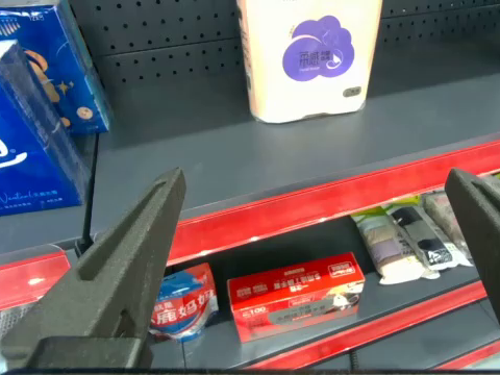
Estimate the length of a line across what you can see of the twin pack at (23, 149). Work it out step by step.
Actual size ≈ 14.2 cm
Endpoints: (23, 54), (23, 211)
Size in pixels = 211 − 54 = 157 px
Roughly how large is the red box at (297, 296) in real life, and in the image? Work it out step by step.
Actual size ≈ 22.9 cm
Endpoints: (233, 311), (363, 282)
Size in pixels = √((363 − 233)² + (311 − 282)²) = 133 px
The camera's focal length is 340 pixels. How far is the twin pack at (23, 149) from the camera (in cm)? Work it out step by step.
Distance from the camera = focal length × actual size / size in pixels = 340 × 14.2 / 157 = 30.8 cm
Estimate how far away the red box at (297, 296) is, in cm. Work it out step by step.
Distance from the camera = focal length × actual size / size in pixels = 340 × 22.9 / 133 = 58.5 cm
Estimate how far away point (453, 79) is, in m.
0.518
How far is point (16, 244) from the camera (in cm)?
29.4
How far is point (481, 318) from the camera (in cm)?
103.6
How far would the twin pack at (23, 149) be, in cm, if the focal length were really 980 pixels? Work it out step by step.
Distance from the camera = focal length × actual size / size in pixels = 980 × 14.2 / 157 = 88.6 cm
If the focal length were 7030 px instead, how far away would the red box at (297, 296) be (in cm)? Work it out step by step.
Distance from the camera = focal length × actual size / size in pixels = 7030 × 22.9 / 133 = 1210.4 cm
